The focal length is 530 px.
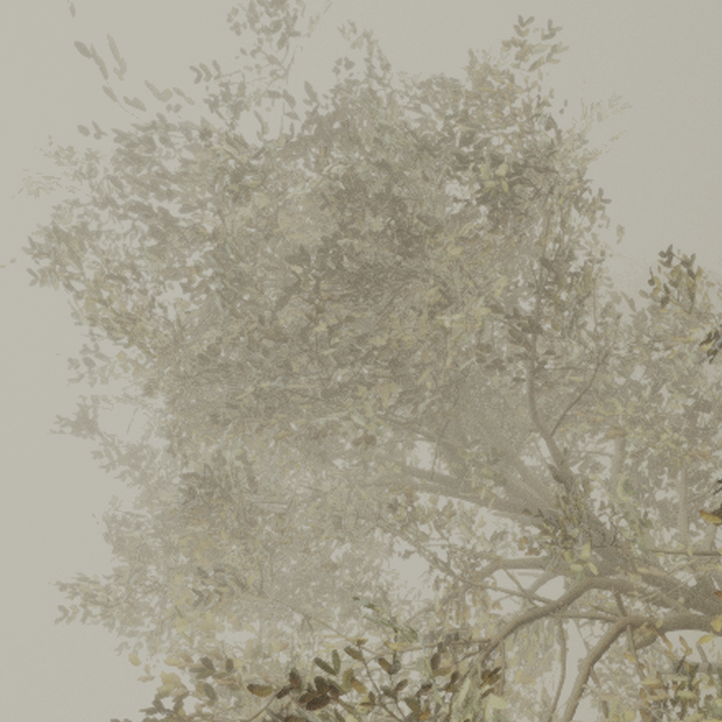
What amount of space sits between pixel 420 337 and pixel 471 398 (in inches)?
118

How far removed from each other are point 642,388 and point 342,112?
20.6 feet

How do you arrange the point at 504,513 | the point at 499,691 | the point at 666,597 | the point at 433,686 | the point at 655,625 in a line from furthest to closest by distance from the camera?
the point at 504,513
the point at 666,597
the point at 655,625
the point at 499,691
the point at 433,686

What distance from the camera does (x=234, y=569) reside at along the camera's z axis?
5249mm

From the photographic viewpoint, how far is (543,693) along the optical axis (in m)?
5.41

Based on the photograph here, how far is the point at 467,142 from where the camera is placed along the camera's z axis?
19.0 ft

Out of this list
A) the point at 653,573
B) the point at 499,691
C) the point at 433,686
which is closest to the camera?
the point at 433,686

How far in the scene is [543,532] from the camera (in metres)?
5.24

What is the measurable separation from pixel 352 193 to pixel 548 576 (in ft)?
21.1

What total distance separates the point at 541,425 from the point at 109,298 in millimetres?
5089

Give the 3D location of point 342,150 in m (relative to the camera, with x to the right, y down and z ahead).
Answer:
(-0.14, -2.14, 5.46)

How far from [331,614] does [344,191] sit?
6.40m

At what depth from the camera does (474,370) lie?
334 inches

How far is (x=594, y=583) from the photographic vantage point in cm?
589

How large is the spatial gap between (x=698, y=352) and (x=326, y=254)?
707cm

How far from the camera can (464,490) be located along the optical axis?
7982 millimetres

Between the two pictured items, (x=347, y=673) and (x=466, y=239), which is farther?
(x=466, y=239)

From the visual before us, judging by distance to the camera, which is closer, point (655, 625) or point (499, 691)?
point (499, 691)

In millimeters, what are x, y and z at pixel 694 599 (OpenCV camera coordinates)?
(4164, 2952, 6011)

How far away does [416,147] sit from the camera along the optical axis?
16.7ft

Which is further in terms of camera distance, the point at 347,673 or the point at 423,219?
the point at 423,219

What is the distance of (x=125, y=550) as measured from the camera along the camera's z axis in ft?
29.2

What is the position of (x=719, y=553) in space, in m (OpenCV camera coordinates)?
(3.78, 2.01, 5.07)
